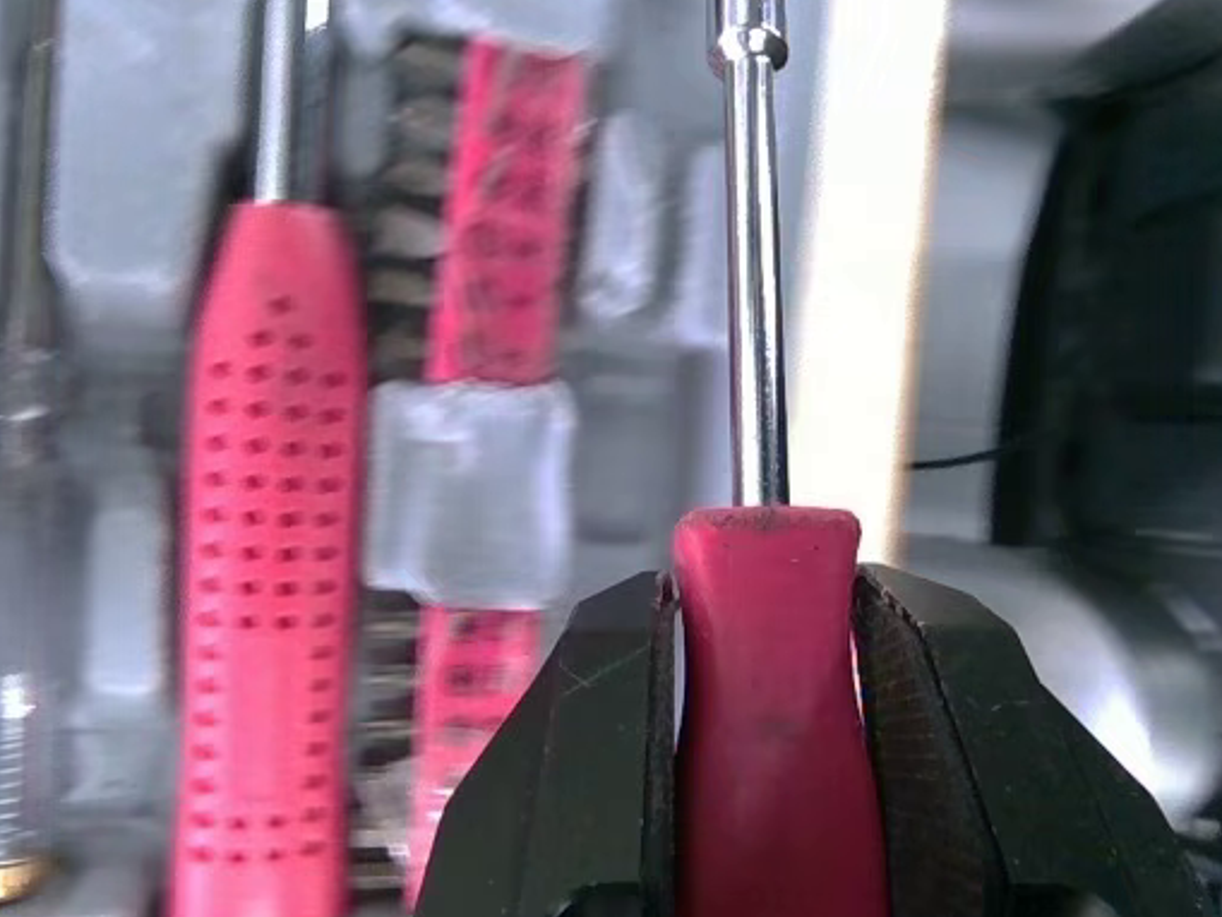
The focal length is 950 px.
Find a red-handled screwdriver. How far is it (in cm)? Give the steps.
Pixel: (277, 375)
Edge pixels: (185, 451), (360, 459)
Apparent size = √((360 − 185)² + (459 − 451)²) = 175 px
Actual size ≈ 2.2 cm
Distance from the camera = focal length × actual size / apparent size = 950 × 2.2 / 175 = 11.9 cm
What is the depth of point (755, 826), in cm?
7.6
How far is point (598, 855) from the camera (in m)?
0.059
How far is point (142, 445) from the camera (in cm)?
12.6
